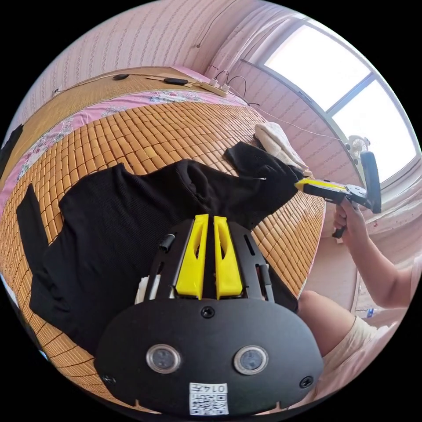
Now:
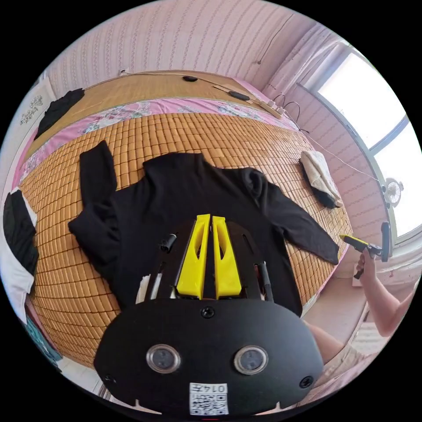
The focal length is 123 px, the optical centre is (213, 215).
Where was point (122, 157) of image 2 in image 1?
[47, 197]
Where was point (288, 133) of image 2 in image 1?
[236, 110]
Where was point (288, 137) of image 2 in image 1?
[236, 113]
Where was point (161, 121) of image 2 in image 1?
[82, 135]
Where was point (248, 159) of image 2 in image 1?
[190, 149]
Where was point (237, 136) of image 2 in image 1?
[173, 125]
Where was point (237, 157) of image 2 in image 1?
[174, 150]
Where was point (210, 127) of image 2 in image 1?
[138, 123]
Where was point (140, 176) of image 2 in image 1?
[64, 217]
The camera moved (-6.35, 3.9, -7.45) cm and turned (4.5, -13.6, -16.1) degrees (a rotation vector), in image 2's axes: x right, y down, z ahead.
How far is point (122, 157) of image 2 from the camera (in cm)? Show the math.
Same point in image 1: (47, 197)
Lens distortion: too large to triangulate
Depth by eye ≈ 27.7 cm
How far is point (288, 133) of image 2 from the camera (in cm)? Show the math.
Same point in image 1: (236, 110)
Lens distortion: too large to triangulate
Depth by eye ≈ 61.9 cm
